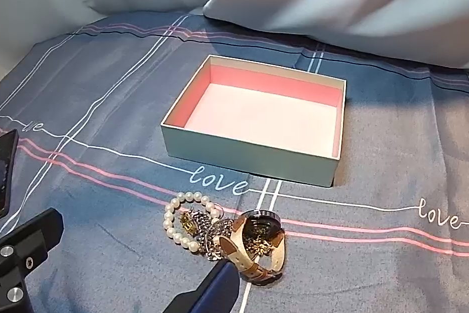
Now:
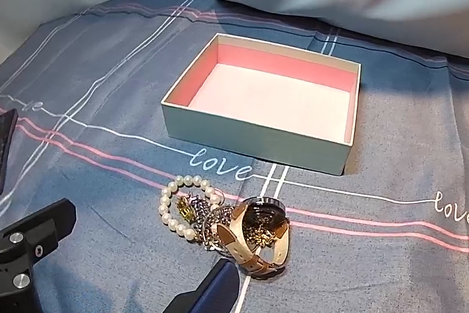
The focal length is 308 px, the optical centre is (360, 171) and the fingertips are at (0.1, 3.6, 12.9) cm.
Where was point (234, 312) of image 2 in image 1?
out of view
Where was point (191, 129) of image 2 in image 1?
[189, 148]
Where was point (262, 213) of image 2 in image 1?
[259, 224]
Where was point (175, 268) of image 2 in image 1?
[181, 278]
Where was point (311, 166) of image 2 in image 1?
[302, 179]
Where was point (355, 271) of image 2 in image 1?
[346, 275]
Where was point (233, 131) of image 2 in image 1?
[228, 149]
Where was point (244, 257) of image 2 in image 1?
[245, 265]
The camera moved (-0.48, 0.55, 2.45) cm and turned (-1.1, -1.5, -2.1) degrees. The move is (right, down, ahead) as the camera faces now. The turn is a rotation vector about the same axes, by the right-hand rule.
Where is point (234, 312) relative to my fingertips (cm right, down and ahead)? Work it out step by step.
Same point in image 1: out of view, so can't triangulate
Estimated depth ~ 20.3 cm
Right of the camera ~ -9.6 cm
Down from the camera ~ 10.7 cm
Offset = (right, down, depth) - fingertips = (-9.6, 10.7, 20.3) - (0.1, 3.6, 12.9) = (-9.7, 7.1, 7.4) cm
Between the fingers? no
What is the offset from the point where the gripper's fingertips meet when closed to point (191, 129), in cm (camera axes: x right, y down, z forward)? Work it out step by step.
Same point in image 1: (189, 148)
Lens distortion: too large to triangulate
Estimated depth ~ 28.0 cm
Right of the camera ~ -17.3 cm
Down from the camera ~ -4.3 cm
Offset = (right, down, depth) - fingertips = (-17.3, -4.3, 28.0) - (0.1, 3.6, 12.9) = (-17.4, -7.9, 15.1) cm
Between the fingers? no
